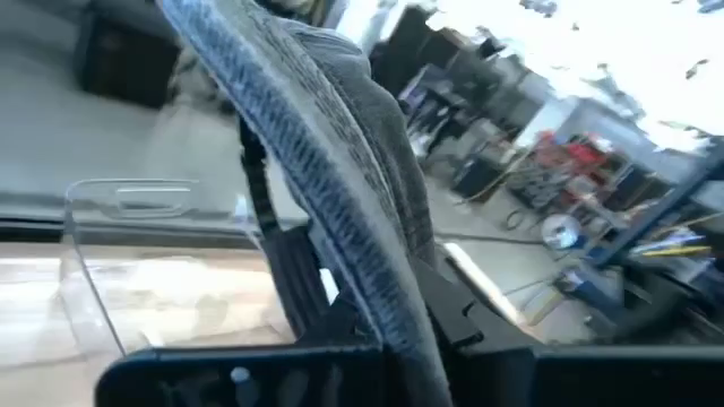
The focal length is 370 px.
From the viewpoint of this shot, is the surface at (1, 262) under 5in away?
no

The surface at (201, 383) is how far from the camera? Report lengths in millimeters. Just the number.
36

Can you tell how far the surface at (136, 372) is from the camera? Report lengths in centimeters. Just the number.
3.6

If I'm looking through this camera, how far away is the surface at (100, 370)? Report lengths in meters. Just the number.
0.297

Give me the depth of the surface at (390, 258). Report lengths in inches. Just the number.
2.6

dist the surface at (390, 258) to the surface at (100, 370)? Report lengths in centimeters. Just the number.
34.3

